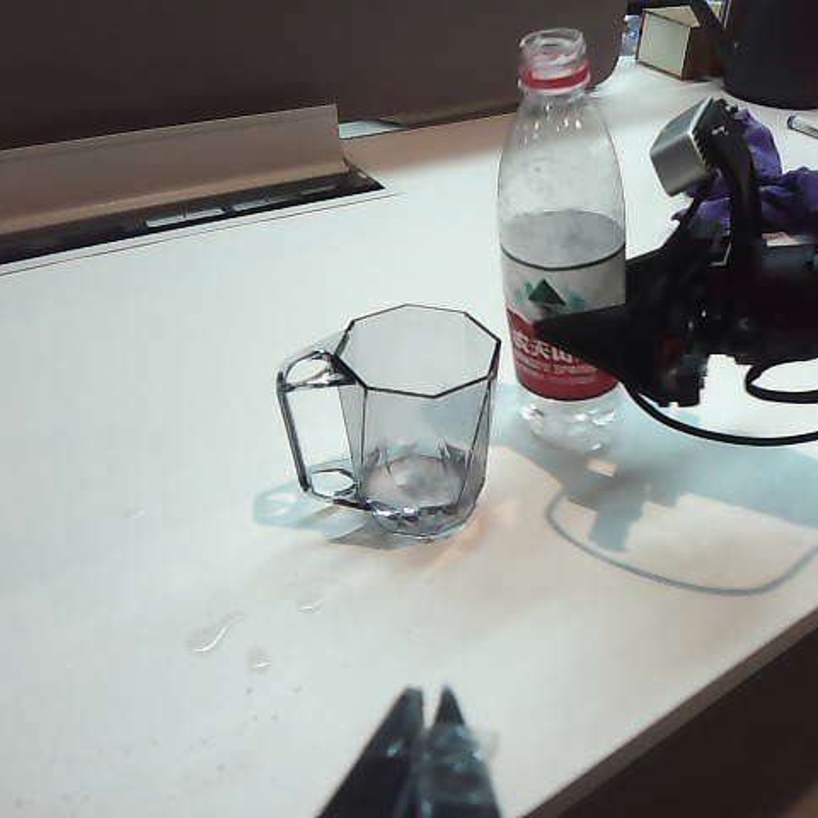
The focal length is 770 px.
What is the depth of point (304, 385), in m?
0.36
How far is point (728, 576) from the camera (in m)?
0.41
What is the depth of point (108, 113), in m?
0.69
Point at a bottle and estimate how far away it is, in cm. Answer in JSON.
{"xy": [561, 256], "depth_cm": 37.9}
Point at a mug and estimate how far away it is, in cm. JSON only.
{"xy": [413, 411], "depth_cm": 34.8}
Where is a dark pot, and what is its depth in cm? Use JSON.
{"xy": [788, 41], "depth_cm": 100.5}
